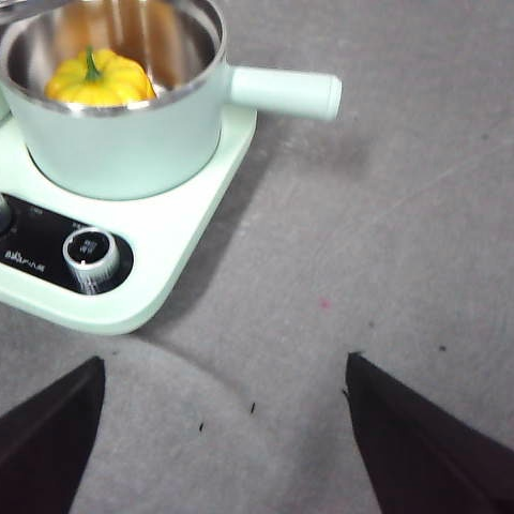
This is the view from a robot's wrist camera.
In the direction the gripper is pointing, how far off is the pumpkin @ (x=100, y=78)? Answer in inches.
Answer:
Looks like 10.4 in.
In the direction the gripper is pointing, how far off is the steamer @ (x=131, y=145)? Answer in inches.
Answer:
Looks like 8.2 in.
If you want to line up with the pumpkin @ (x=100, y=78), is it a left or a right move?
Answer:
I'd say left.
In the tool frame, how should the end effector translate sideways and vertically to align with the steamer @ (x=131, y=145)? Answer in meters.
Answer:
Shift 0.059 m to the left and 0.026 m up.
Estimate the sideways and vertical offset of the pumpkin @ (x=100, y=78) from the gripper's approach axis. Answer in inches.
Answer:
The alignment correction needed for the pumpkin @ (x=100, y=78) in gripper coordinates is 3.5 in to the left and 2.5 in up.
